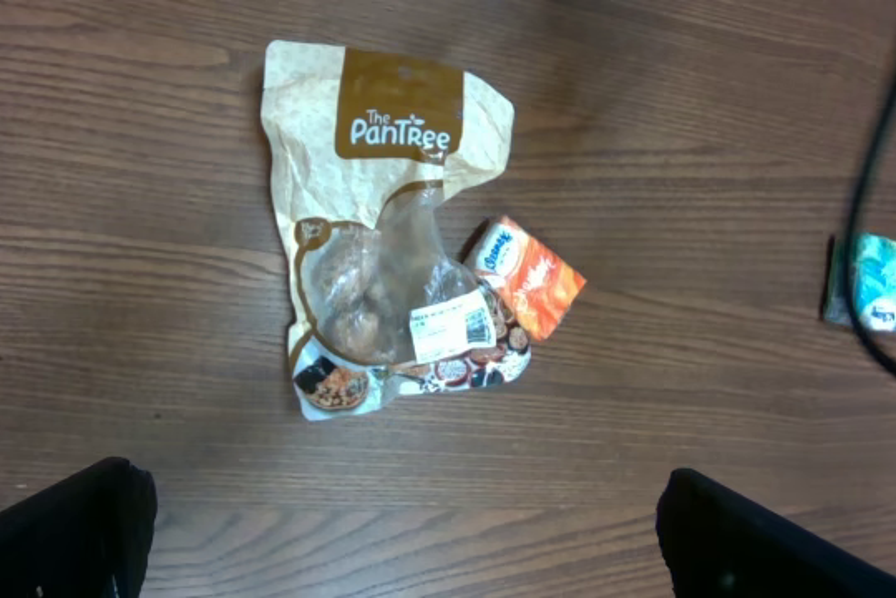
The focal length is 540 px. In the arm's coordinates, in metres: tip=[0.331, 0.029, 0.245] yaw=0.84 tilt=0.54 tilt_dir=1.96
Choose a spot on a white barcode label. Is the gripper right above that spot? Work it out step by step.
White barcode label: at (452, 326)
Spot straight below the gripper: (297, 366)
Offset right in the picture ≈ 0.085 m
Offset up in the picture ≈ 0.025 m
Picture right, in the arm's axes = (cos(yaw), sin(yaw)) = (cos(0.84), sin(0.84)) = (0.667, 0.745)
Picture up, in the arm's axes = (-sin(yaw), cos(yaw)) = (-0.745, 0.667)
Move = offset right × picture right + offset up × picture up = 0.085 × (0.667, 0.745) + 0.025 × (-0.745, 0.667) = (0.038, 0.080) m
New position = tip + move = (0.331, 0.029) + (0.038, 0.080) = (0.369, 0.109) m
Distance to move = √(0.038² + 0.080²) = 0.089 m
Lined up (within 0.02 m)? 0.089 ≥ 0.02, so no
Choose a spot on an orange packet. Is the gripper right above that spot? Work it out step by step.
Orange packet: at (515, 263)
Spot straight below the gripper: (297, 366)
Offset right in the picture ≈ 0.136 m
Offset up in the picture ≈ 0.066 m
Picture right, in the arm's axes = (cos(yaw), sin(yaw)) = (cos(0.84), sin(0.84)) = (0.667, 0.745)
Picture up, in the arm's axes = (-sin(yaw), cos(yaw)) = (-0.745, 0.667)
Move = offset right × picture right + offset up × picture up = 0.136 × (0.667, 0.745) + 0.066 × (-0.745, 0.667) = (0.042, 0.145) m
New position = tip + move = (0.331, 0.029) + (0.042, 0.145) = (0.373, 0.174) m
Distance to move = √(0.042² + 0.145²) = 0.151 m
Lined up (within 0.02 m)? 0.151 ≥ 0.02, so no
